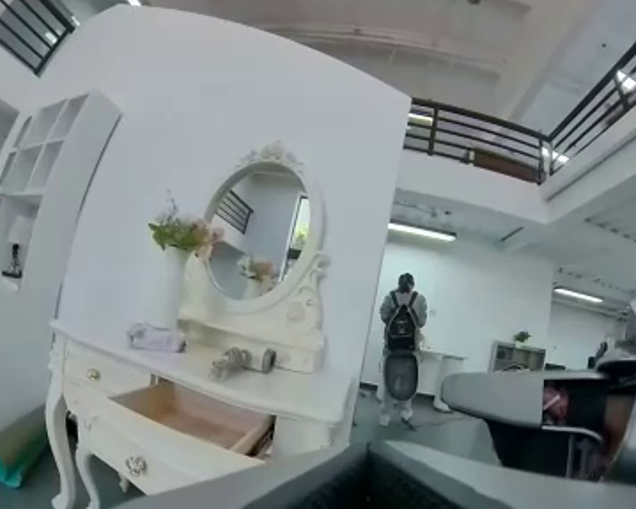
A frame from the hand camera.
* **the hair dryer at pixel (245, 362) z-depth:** 68 centimetres
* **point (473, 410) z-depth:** 11 centimetres
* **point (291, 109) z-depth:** 122 centimetres
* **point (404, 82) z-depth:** 442 centimetres
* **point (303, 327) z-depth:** 92 centimetres
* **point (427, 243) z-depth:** 368 centimetres
